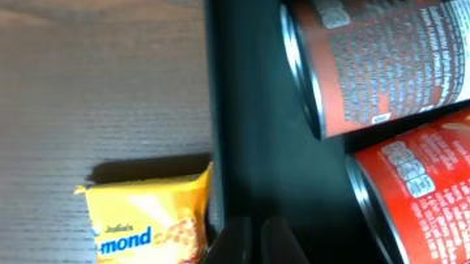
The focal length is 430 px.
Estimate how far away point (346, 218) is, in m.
0.244
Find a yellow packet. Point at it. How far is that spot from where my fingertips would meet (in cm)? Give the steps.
Where the fingertips would meet: pixel (249, 237), depth ≈ 9.5 cm
Yellow packet: pixel (148, 212), depth ≈ 21.6 cm
Forward = object depth - fingertip depth = 21.6 - 9.5 = 12.1 cm
Right of the fingertips ≈ -5.3 cm
Down from the fingertips ≈ 3.0 cm
Total distance = √(forward² + right² + down²) = √(12.1² + (-5.3)² + 3.0²) = 13.5 cm
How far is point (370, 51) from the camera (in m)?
0.169
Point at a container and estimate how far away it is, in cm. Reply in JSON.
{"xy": [428, 38], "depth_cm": 17.1}
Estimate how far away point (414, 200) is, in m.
0.176
